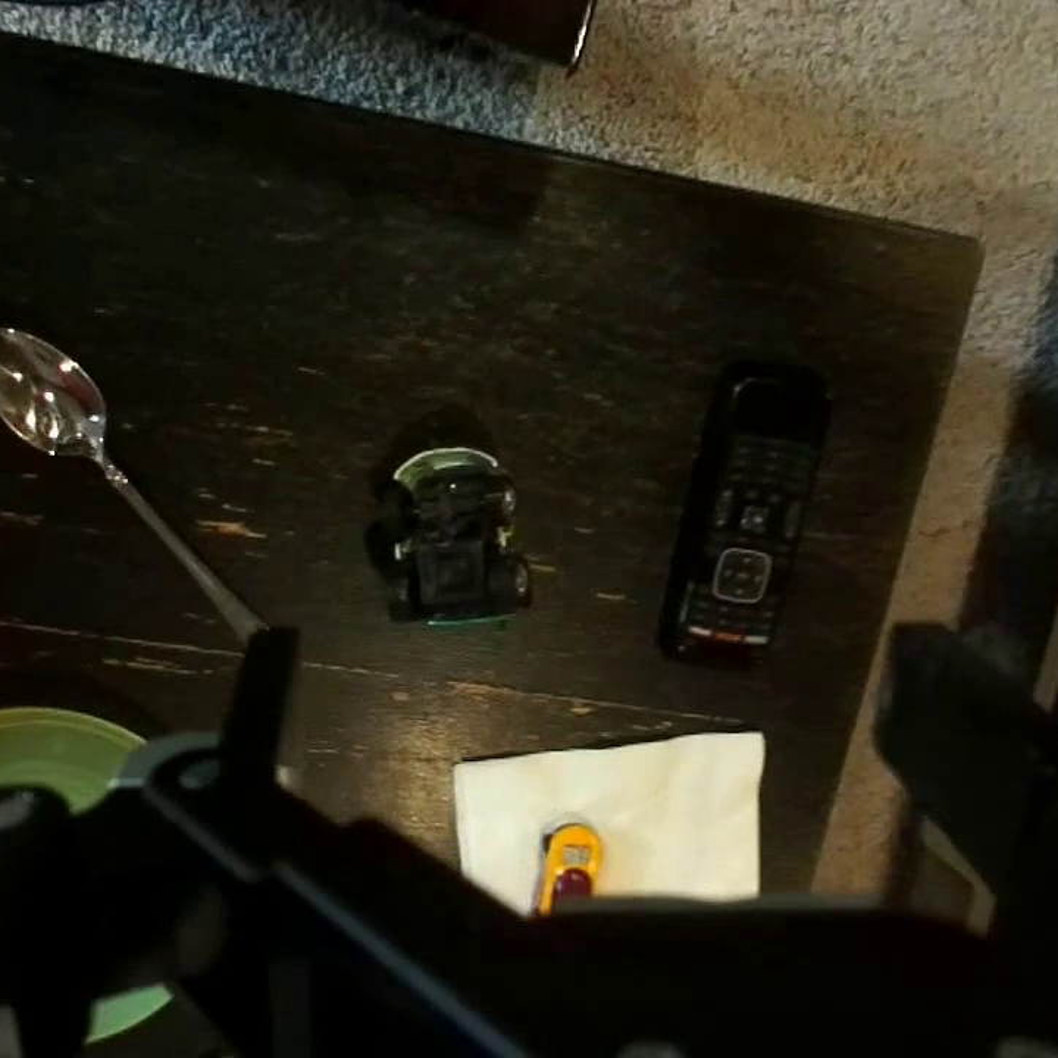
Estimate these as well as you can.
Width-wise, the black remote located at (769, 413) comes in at 5.6 cm.
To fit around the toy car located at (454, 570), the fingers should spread 6.6 cm.
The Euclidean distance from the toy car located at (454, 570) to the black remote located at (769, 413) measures 16.9 cm.
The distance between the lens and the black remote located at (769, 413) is 51.0 cm.
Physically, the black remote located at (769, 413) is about 14.8 cm in length.
